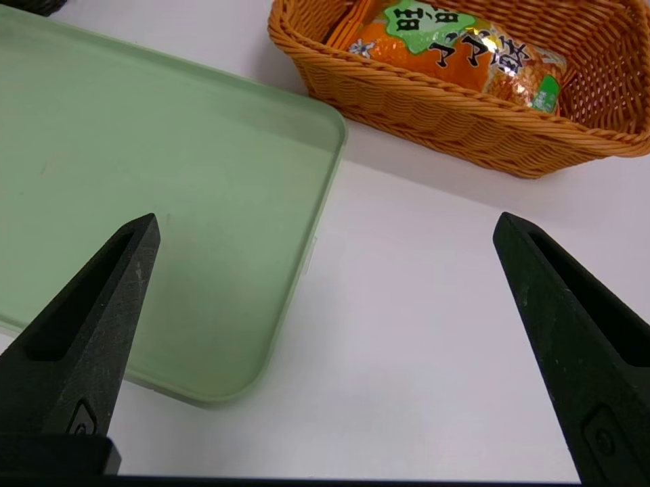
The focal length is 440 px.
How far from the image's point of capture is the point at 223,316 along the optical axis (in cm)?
30.3

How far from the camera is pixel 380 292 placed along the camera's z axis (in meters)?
0.332

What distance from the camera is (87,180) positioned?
334 millimetres

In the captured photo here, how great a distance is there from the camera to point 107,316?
82 millimetres

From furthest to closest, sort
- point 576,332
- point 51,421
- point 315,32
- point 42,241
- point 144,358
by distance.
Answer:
point 315,32
point 42,241
point 144,358
point 576,332
point 51,421

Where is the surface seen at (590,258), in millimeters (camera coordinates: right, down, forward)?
(215, 12, 377)

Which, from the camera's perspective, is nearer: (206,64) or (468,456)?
(468,456)

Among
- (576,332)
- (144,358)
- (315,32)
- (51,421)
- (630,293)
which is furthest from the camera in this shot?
(315,32)

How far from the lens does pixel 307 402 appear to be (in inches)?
11.29

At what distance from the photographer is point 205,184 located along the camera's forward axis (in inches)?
13.78

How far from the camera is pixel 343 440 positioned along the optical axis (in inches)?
11.02

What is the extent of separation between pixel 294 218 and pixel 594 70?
1.003ft

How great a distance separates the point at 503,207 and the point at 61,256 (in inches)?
13.95

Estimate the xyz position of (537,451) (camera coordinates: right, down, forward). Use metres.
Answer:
(0.138, 0.136, 0.297)

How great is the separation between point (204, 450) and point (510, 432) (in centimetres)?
19.9

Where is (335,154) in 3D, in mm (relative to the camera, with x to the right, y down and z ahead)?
(8, -77, 384)

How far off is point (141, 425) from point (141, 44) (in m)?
0.349

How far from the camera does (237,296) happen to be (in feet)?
1.021

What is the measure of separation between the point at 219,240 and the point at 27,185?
0.519 ft

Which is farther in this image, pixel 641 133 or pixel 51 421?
pixel 641 133

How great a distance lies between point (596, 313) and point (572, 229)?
0.334m

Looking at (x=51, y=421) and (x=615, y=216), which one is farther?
(x=615, y=216)

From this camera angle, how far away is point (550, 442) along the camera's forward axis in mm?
300
